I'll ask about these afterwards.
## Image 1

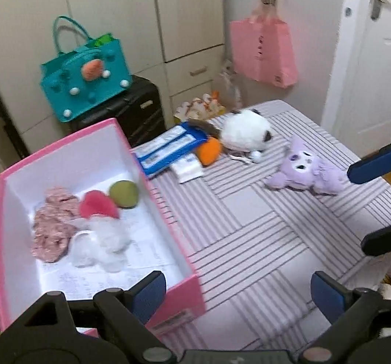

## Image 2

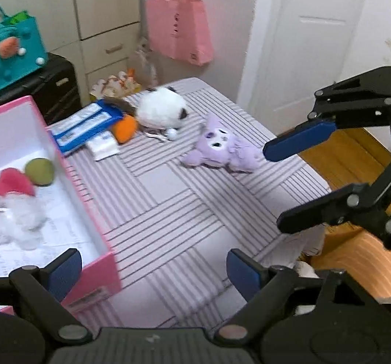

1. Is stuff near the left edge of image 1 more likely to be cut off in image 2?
yes
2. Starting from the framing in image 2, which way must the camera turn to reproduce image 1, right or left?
left
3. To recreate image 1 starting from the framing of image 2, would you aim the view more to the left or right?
left
